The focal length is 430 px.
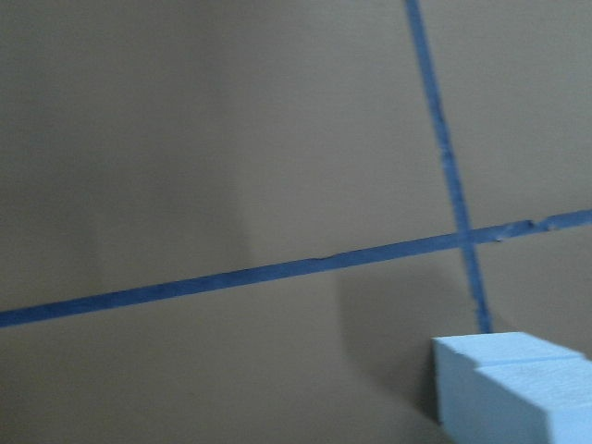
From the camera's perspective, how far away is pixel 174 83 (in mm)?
273

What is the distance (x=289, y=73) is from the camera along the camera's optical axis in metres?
0.278

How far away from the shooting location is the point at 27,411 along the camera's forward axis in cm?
26.3

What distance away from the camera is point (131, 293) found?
0.268 metres

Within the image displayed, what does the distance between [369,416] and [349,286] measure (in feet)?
0.279

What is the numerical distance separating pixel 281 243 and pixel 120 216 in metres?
0.102

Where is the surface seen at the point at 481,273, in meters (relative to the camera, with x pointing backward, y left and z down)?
(-0.285, -0.122, 0.032)

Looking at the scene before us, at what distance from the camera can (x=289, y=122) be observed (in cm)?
27.8

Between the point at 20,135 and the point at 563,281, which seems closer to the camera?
the point at 20,135

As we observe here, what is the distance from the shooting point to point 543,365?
0.222 metres

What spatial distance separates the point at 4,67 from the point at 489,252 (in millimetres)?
332

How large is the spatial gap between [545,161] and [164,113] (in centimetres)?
25.3

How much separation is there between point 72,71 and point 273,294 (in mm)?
189

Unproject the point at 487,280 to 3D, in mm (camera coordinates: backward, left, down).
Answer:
(-285, -127, 37)

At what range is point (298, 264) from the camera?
0.905 ft

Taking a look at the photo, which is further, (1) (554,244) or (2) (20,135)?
(1) (554,244)

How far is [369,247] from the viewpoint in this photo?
0.280m

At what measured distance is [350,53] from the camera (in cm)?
28.1

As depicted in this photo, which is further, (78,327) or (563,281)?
(563,281)

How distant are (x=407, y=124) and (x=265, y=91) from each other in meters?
0.095

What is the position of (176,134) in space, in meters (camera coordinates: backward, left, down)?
(-0.272, 0.076, -0.057)
